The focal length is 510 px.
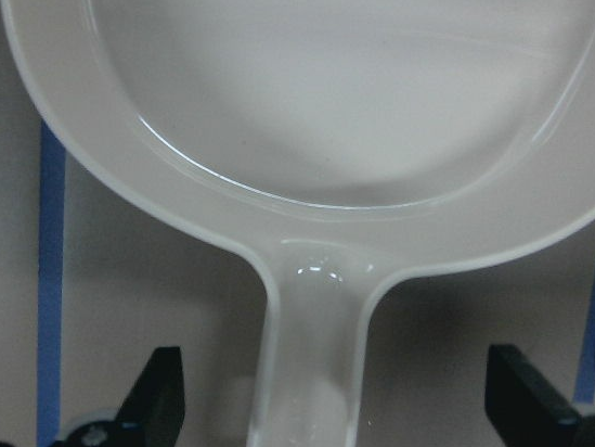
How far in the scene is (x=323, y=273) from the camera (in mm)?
166

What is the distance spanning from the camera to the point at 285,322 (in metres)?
0.16

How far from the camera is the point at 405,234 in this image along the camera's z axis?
7.36 inches

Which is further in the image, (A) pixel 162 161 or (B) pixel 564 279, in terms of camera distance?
(B) pixel 564 279

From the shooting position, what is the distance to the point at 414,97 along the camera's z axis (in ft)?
0.67

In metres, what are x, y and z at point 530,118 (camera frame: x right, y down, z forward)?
(0.095, -0.043, 0.207)

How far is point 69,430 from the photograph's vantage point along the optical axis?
0.21m

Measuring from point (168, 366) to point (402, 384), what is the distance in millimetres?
129

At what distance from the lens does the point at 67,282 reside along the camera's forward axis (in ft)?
0.69

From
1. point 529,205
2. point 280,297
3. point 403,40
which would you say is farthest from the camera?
point 403,40

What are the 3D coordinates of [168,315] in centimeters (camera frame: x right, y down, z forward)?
(-5.4, 3.9, 21.3)

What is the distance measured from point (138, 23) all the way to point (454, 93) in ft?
0.41

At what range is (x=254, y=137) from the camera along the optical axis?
0.20 m

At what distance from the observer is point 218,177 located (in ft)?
0.67

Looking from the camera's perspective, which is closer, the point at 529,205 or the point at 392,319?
the point at 529,205

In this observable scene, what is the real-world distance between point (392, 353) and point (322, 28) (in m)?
0.14

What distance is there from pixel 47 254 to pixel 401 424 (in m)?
0.17

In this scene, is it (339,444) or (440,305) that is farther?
(440,305)

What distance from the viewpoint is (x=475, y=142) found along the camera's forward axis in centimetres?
20.8

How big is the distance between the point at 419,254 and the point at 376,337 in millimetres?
65

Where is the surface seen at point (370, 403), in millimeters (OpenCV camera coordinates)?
(32, 80, 224)

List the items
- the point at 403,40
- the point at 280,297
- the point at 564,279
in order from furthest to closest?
the point at 564,279 → the point at 403,40 → the point at 280,297

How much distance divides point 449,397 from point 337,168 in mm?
114
